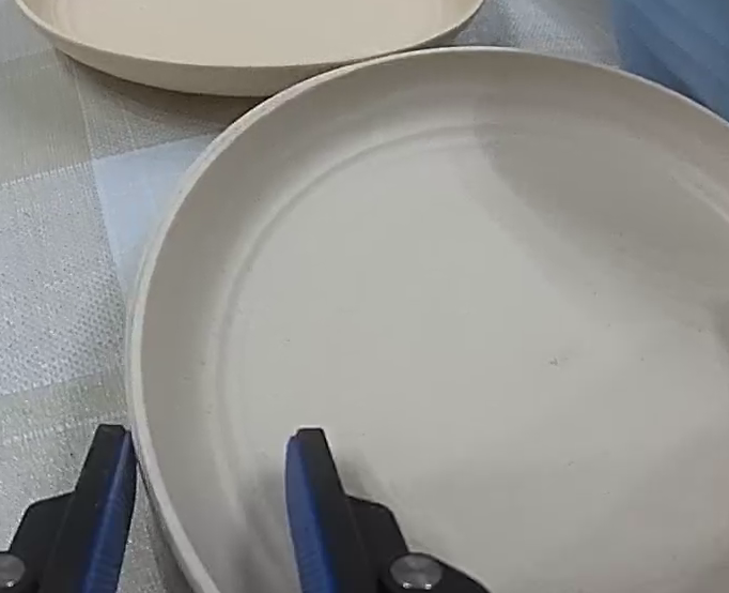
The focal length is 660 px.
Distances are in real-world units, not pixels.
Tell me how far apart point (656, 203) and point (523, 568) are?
141 mm

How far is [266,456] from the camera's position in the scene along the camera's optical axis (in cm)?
15.0

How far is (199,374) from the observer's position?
0.154m

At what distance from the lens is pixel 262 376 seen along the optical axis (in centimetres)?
16.2

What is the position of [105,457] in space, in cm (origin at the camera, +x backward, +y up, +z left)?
(-10.1, -2.7, 4.2)

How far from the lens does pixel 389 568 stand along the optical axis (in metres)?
0.081

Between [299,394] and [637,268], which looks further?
[637,268]

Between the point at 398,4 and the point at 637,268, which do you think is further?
the point at 398,4

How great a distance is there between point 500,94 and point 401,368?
0.364ft

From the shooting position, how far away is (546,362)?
186 millimetres

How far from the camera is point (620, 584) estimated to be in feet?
0.485

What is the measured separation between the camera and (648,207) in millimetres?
223

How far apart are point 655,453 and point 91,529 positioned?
15.3 centimetres

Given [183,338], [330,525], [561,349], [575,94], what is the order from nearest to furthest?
[330,525] < [183,338] < [561,349] < [575,94]

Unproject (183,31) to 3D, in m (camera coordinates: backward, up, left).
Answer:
(-0.266, 0.118, 0.076)

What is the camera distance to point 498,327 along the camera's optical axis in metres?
0.190

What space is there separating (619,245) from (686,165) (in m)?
0.049

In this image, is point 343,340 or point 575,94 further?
point 575,94

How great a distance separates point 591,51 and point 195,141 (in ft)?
0.671

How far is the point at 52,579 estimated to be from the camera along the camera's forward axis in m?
0.071

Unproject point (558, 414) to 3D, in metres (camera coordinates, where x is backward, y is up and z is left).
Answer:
(-0.176, -0.032, -0.055)

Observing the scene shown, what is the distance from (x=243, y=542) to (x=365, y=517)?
51mm

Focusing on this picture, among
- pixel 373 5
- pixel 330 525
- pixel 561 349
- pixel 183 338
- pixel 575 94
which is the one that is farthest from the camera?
pixel 373 5
